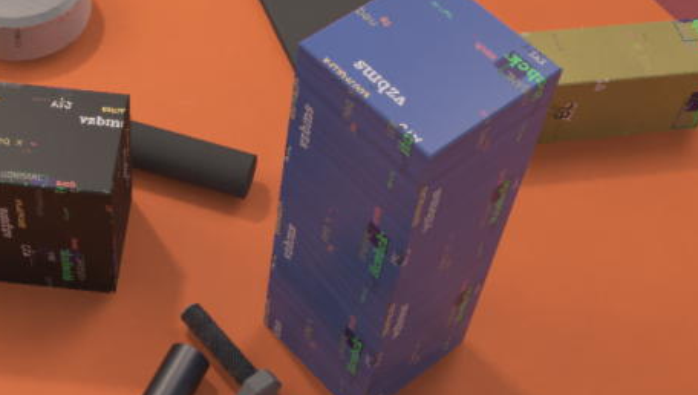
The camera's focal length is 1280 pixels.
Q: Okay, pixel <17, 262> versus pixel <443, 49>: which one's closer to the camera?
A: pixel <443, 49>
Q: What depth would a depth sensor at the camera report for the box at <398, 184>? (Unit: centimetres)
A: 47.8
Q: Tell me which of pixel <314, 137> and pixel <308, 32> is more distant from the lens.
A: pixel <308, 32>
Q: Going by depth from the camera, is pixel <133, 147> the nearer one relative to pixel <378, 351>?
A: No.
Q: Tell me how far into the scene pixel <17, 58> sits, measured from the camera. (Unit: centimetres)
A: 71.6
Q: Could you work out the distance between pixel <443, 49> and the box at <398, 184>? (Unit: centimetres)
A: 5.4
